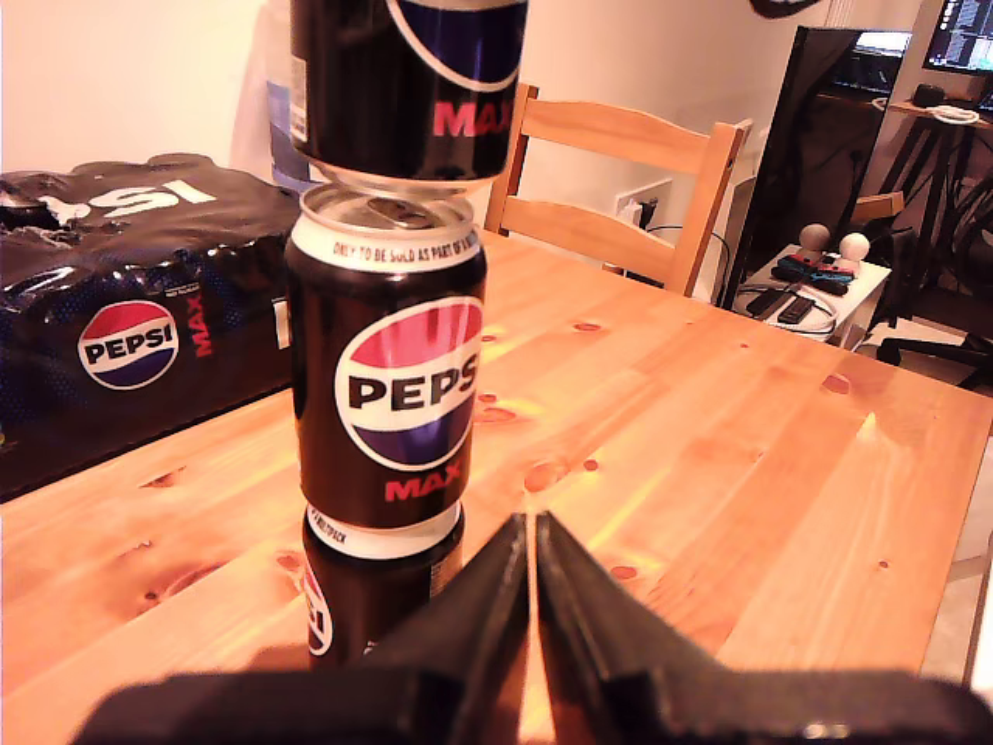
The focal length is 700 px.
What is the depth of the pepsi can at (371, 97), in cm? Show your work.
Actual size ≈ 6.0 cm
Endpoints: (292, 97), (514, 97)
Apparent size = 514 − 292 = 222 px
Depth = focal length × actual size ÷ apparent size = 700 × 6.0 ÷ 222 = 18.9 cm
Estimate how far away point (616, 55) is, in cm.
131.2
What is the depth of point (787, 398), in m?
0.611
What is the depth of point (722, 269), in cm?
134.4
